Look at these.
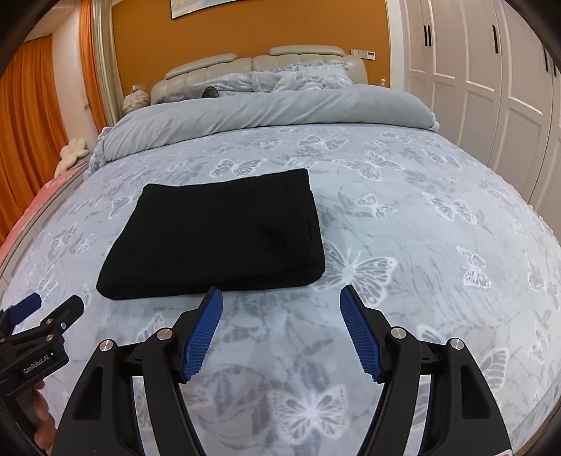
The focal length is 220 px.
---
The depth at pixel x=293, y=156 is 51.7cm.
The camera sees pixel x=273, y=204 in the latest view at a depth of 26.6cm.
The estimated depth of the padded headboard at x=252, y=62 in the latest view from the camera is 133.8cm.
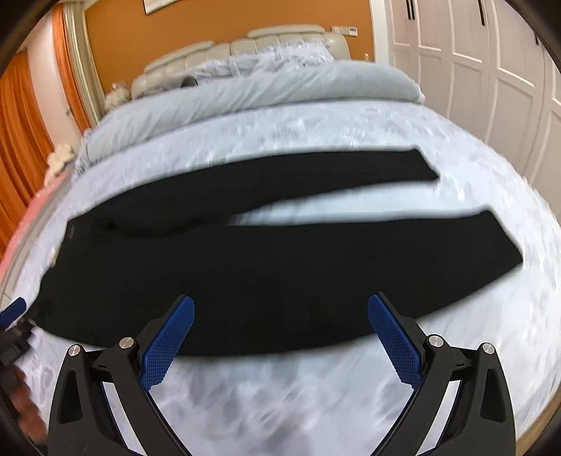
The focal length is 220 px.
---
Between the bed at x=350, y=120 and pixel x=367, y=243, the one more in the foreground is pixel x=367, y=243.
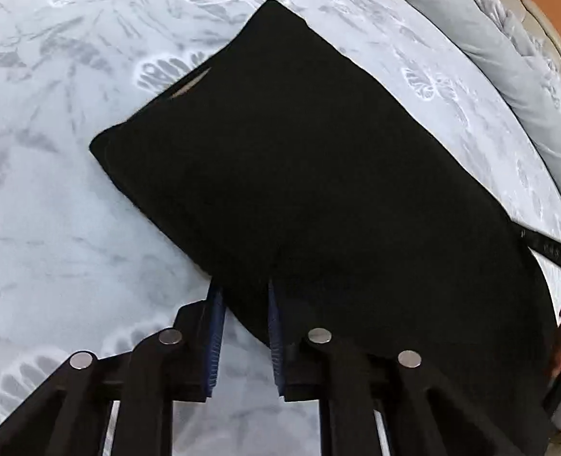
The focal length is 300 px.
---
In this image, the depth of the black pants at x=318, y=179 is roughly 15.2cm.
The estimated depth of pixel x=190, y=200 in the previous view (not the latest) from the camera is 34.0cm.
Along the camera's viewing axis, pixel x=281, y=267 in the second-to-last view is 23.4cm out.
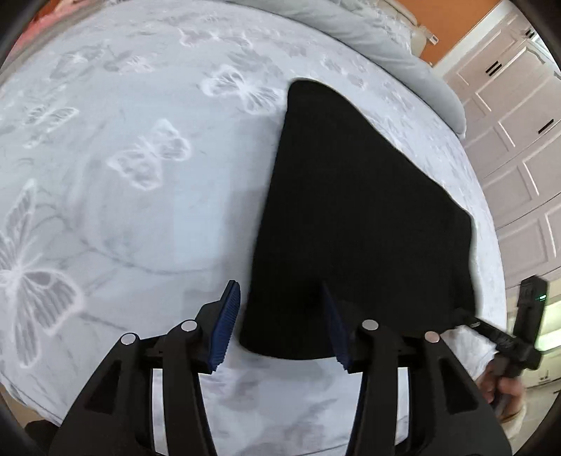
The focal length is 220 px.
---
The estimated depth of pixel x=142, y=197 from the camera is 14.1cm.
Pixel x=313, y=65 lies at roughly 33.9cm from the camera.
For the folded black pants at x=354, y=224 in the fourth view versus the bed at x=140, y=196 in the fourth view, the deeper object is the folded black pants.
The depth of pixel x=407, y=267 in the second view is 21.0cm.
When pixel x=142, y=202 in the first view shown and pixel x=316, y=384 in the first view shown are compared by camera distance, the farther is pixel x=142, y=202 in the first view shown.
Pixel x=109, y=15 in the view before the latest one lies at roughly 14.8cm from the camera.
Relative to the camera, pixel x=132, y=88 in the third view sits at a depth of 13.8cm.
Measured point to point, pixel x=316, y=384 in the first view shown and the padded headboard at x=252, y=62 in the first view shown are 194.6cm apart.
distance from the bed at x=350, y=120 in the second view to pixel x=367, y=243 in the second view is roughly 46.5cm
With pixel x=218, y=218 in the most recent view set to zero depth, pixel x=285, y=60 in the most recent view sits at 14.7cm.
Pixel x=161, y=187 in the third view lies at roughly 11.7cm from the camera.
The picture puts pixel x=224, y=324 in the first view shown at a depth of 21.1cm.
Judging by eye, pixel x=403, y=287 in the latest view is 17.7cm from the camera.
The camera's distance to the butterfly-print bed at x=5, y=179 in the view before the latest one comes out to 9.2cm.
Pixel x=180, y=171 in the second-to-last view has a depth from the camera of 12.1cm.
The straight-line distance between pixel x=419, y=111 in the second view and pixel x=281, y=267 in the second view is 82.0cm.
